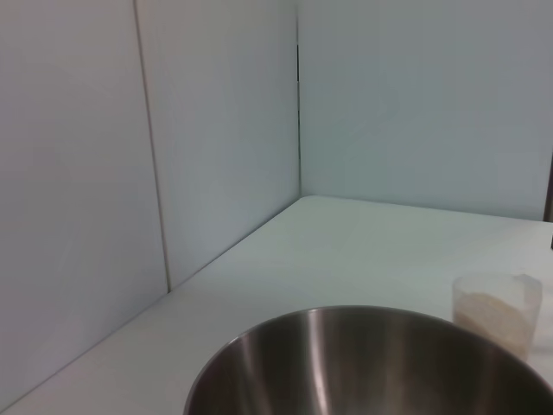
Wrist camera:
Range to the surface at (73,344)?
A) 101.1cm
B) 51.9cm
Answer: B) 51.9cm
Between the surface at (73,344) and the surface at (543,234), what's the distance?
A) 63.3cm
B) 93.4cm
Answer: A) 63.3cm
How far apart are the surface at (30,39) and the surface at (28,259) in real space, point to point?
A) 76.7cm
B) 156.0cm
C) 18.6cm
D) 37.8cm
Answer: C) 18.6cm
What's the z-distance of the surface at (358,212) from the camera?
A) 87.5cm
B) 158.4cm
Answer: A) 87.5cm
Figure out the depth difference between the surface at (220,208) and the closer surface at (28,259)
A) 18.4cm
B) 26.5cm
C) 8.8cm
D) 12.7cm
Answer: B) 26.5cm
